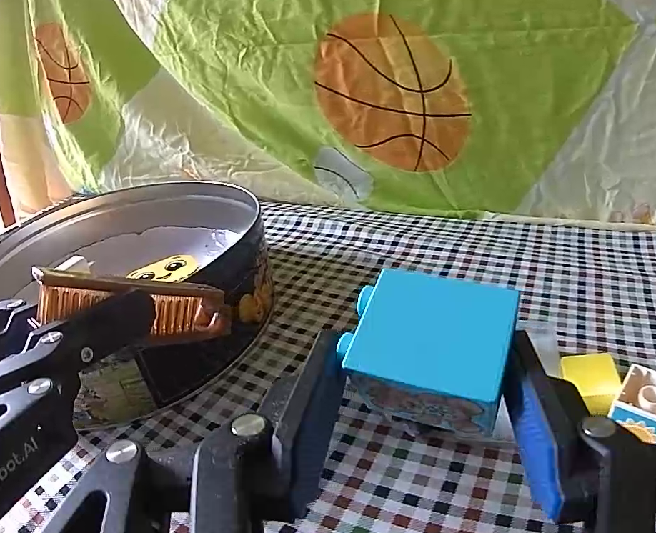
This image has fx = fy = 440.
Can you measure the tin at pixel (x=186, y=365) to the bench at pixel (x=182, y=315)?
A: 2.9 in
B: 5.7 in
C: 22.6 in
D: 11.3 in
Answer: A
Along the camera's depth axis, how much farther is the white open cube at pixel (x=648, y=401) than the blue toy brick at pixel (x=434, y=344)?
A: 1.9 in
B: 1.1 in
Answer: A
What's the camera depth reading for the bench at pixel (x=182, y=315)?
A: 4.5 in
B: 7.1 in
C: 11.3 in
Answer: B
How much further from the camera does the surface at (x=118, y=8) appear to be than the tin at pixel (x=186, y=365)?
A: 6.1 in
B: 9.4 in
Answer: B
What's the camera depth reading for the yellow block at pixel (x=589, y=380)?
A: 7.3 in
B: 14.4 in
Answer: A
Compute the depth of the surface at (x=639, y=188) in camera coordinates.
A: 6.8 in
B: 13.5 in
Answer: B
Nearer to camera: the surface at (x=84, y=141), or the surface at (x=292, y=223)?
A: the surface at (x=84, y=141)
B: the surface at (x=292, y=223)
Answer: B
